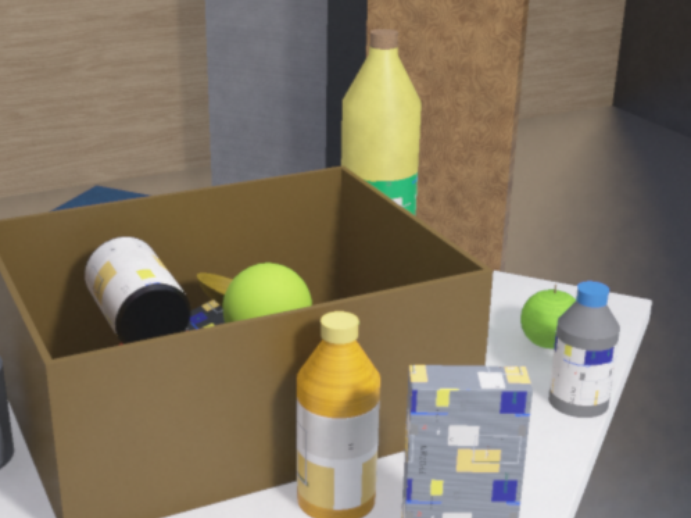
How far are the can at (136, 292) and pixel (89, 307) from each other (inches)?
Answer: About 6.6 inches apart.
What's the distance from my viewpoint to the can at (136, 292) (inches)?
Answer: 39.2 inches.
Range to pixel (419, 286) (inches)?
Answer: That's 37.4 inches.
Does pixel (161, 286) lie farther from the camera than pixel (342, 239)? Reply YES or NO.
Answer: NO
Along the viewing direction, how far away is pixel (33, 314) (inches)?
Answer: The depth is 44.0 inches.
